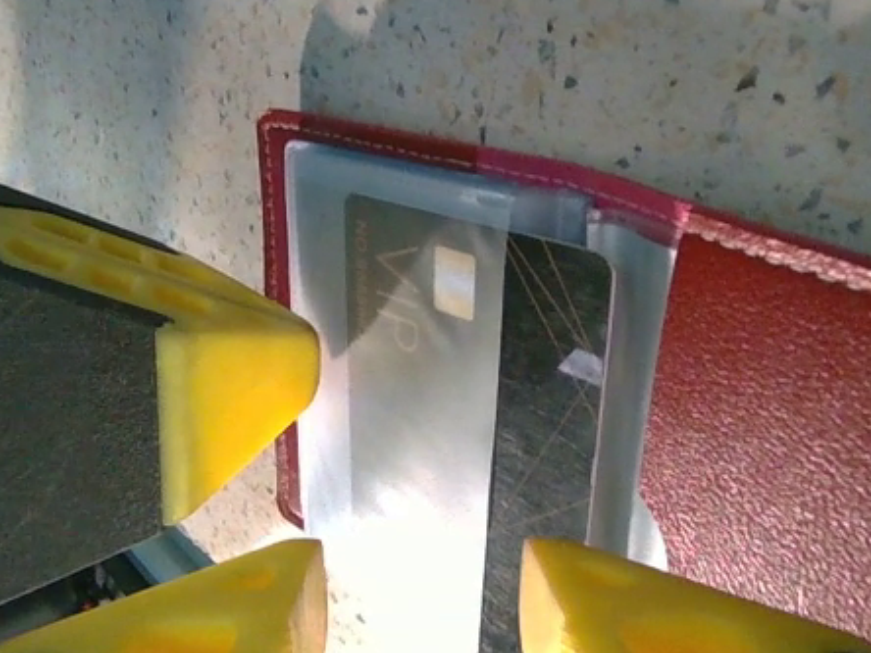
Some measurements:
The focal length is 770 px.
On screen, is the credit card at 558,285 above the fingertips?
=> yes
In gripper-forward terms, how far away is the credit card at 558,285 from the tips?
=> 3 centimeters
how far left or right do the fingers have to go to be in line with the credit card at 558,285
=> 2 centimeters to the right
